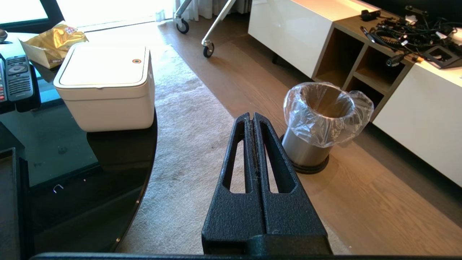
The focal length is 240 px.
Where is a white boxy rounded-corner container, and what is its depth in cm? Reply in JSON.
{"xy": [103, 82], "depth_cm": 39.2}
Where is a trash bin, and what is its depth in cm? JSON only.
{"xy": [337, 125], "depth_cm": 75.9}
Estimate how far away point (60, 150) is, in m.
0.423
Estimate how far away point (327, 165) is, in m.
1.031
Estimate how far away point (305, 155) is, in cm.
95.1
